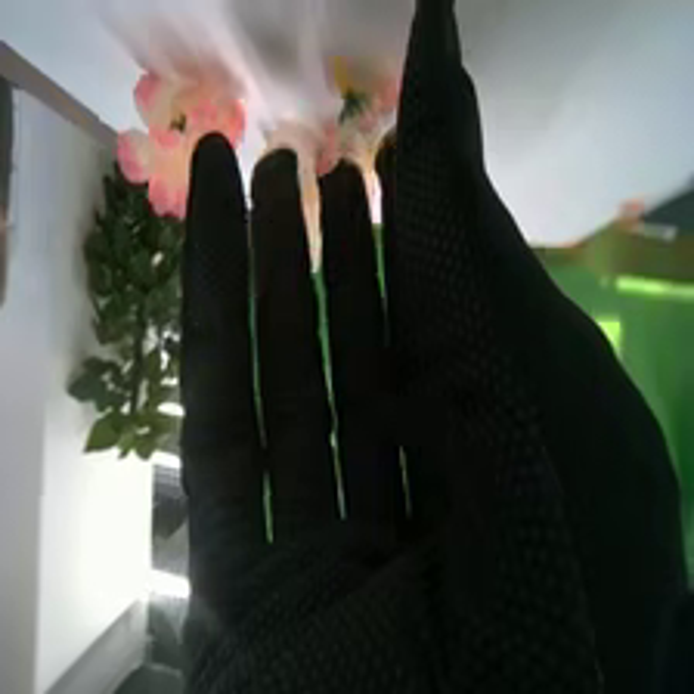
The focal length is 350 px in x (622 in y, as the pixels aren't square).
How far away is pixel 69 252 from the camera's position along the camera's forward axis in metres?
2.421

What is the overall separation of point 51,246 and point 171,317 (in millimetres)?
767

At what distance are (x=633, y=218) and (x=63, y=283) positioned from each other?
306.9 centimetres

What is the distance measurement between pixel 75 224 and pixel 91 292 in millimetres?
286

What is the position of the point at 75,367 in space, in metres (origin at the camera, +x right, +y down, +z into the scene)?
(-1.959, 0.090, 2.476)

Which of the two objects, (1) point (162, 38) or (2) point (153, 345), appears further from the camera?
(2) point (153, 345)

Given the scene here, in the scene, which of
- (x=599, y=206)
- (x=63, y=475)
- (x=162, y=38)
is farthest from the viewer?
(x=63, y=475)

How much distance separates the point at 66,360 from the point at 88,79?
292.7cm

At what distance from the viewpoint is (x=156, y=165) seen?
0.140 meters

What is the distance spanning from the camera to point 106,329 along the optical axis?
101.26 inches

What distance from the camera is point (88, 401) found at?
8.292 ft

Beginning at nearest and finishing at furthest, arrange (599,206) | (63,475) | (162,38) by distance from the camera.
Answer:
(162,38) → (599,206) → (63,475)

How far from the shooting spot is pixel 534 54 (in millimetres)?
118

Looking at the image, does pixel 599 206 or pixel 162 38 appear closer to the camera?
pixel 162 38

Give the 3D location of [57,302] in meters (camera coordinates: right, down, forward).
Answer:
(-1.994, -0.163, 2.360)

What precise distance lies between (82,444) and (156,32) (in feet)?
10.084

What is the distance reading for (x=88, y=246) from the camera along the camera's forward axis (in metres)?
2.533

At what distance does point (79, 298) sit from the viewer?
248.2cm

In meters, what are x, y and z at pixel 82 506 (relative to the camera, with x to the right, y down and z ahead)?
(-1.946, 0.661, 2.516)

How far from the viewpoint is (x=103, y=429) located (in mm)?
2596

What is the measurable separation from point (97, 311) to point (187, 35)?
3062 millimetres

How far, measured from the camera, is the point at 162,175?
14.0cm
